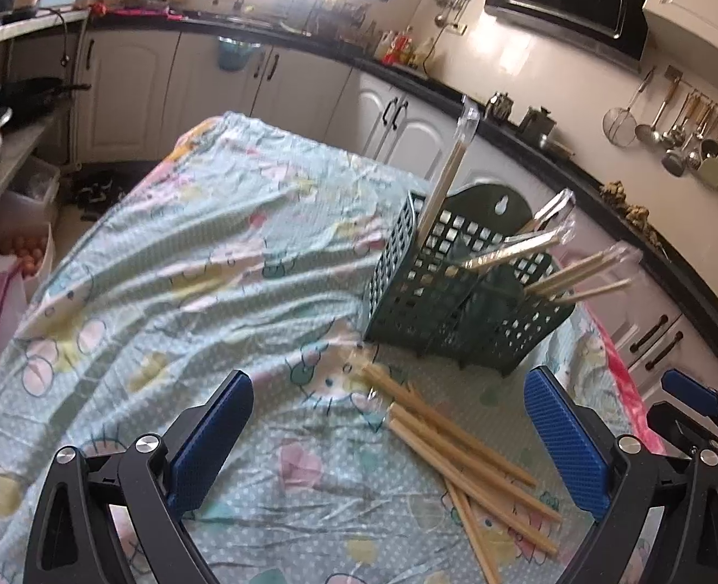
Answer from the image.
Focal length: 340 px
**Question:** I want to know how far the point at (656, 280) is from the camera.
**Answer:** The camera is separated from the point at (656, 280) by 52.7 centimeters.

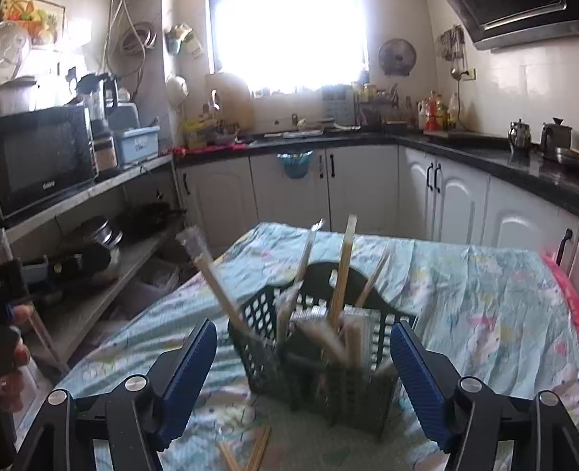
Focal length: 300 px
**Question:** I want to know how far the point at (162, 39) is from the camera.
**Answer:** The camera is separated from the point at (162, 39) by 146.3 centimeters.

